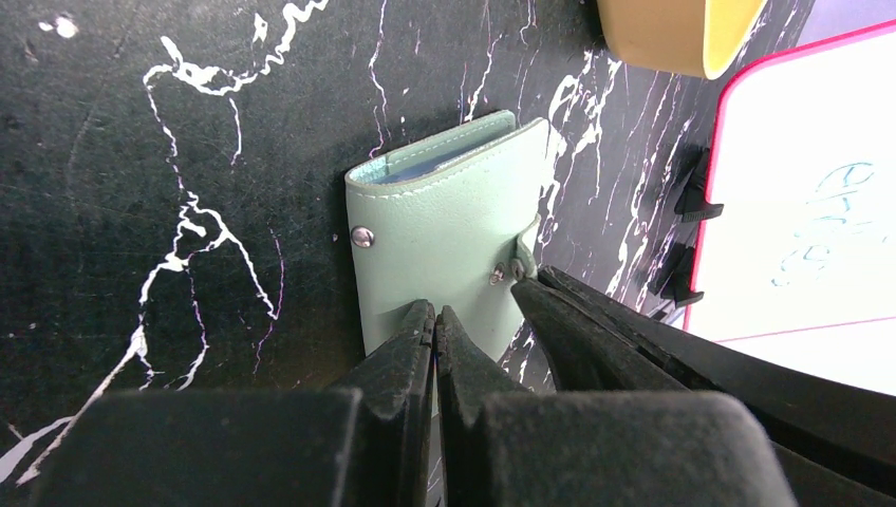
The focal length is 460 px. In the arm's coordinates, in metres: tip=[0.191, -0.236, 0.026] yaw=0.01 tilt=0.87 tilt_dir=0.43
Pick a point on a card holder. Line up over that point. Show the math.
Card holder: at (440, 195)
Where the gripper would land: (401, 293)
Offset right in the image ≈ 0.001 m
Offset up in the image ≈ 0.042 m
Image right, in the arm's axes = (cos(yaw), sin(yaw)) = (cos(0.01), sin(0.01)) = (1.000, 0.010)
Image up, in the arm's axes = (-sin(yaw), cos(yaw)) = (-0.010, 1.000)
Move = offset right × image right + offset up × image up = 0.001 × (1.000, 0.010) + 0.042 × (-0.010, 1.000) = (0.001, 0.042) m
New position = tip + move = (0.191, -0.236) + (0.001, 0.042) = (0.192, -0.194) m
Distance to move = √(0.001² + 0.042²) = 0.042 m
Lined up already (within 0.02 m)? 0.042 ≥ 0.02, so no
